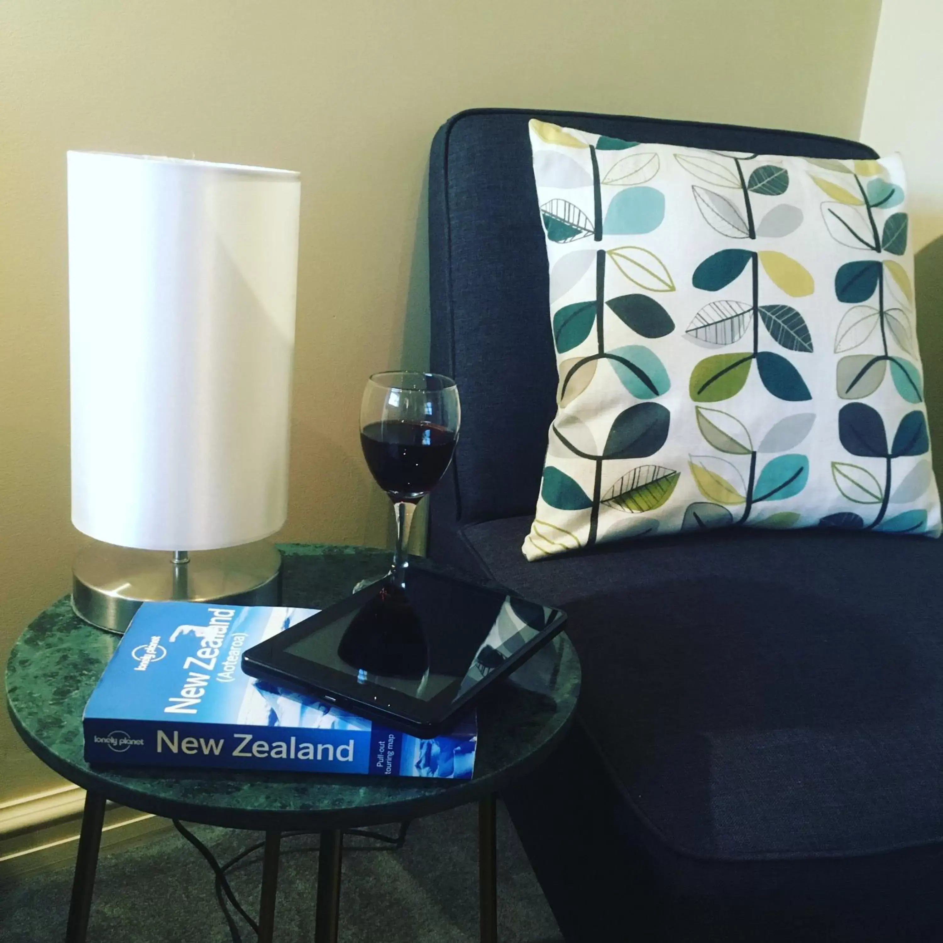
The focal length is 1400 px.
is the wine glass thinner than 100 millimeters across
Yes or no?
yes
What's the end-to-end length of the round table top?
329 millimeters
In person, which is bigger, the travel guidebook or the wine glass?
the travel guidebook
